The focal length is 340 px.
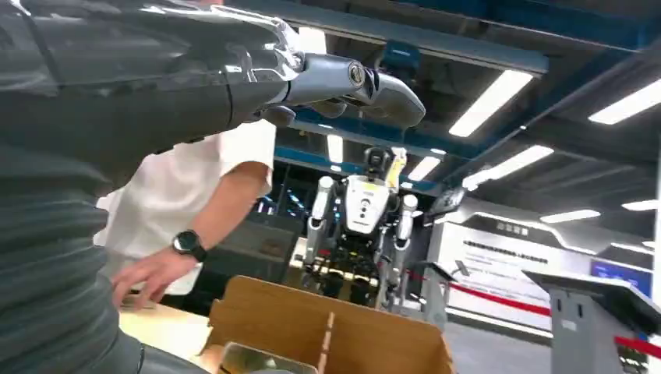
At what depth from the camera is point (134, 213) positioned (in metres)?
0.714

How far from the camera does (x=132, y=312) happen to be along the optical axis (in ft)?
1.820

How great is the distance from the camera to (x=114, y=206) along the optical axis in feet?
2.184

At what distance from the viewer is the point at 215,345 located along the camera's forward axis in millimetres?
281

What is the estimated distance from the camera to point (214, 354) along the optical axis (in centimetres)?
27.0
